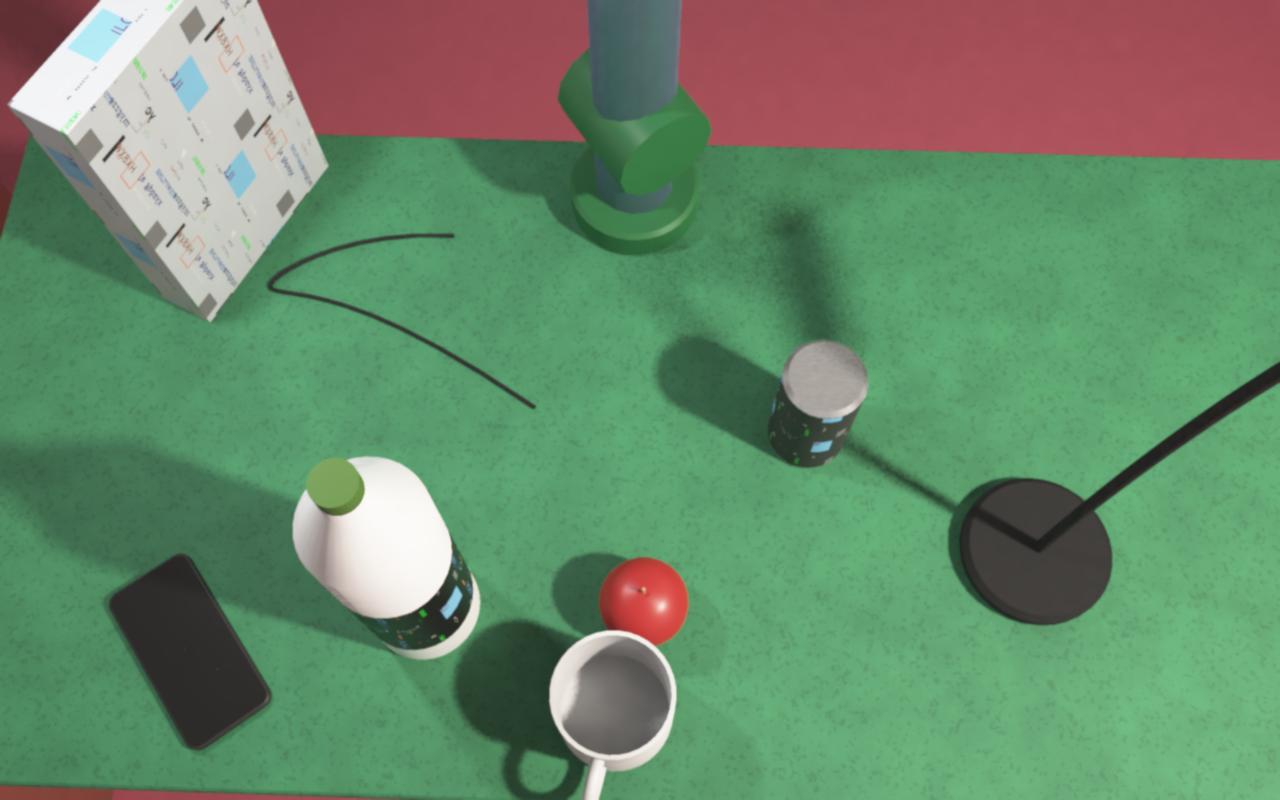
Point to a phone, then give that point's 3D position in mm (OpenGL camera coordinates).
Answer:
(190, 651), at (-356, -199, -930)

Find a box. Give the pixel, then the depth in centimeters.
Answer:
(177, 137), 89.4 centimeters

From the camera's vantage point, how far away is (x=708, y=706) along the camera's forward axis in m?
0.922

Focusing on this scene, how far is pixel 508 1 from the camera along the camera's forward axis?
6.766ft

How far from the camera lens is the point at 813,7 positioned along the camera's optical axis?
205.7 cm

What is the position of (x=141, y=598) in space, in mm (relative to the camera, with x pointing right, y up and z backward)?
(-402, -160, -947)

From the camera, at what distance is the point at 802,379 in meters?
0.896

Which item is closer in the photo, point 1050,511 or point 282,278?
point 1050,511

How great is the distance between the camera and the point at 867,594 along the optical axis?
3.136 ft

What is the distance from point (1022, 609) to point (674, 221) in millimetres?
441

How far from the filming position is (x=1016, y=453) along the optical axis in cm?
100.3

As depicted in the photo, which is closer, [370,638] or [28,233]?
[370,638]

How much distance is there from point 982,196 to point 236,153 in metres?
0.668

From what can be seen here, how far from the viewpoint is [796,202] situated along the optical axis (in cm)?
109.9

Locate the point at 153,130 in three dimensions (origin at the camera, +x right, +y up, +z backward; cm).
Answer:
(-35.9, 19.9, -86.5)

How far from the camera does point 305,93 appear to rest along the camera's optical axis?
1987 mm

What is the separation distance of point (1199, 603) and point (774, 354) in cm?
40.2

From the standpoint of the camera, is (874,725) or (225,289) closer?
(874,725)

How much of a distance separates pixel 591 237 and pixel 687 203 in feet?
0.305
